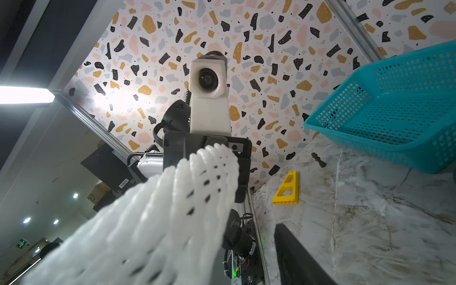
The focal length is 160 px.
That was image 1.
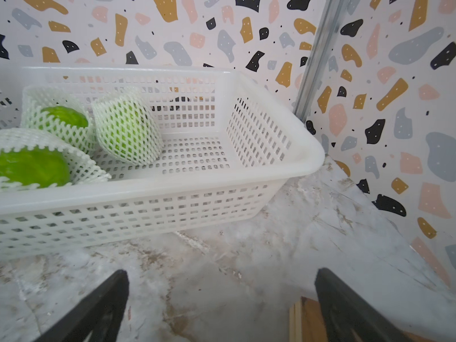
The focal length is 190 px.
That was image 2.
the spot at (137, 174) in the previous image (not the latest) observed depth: 43.0 centimetres
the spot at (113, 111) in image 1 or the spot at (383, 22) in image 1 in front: The spot at (383, 22) in image 1
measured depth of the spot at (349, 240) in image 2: 22.8 centimetres
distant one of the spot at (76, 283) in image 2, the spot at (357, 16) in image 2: The spot at (357, 16) in image 2
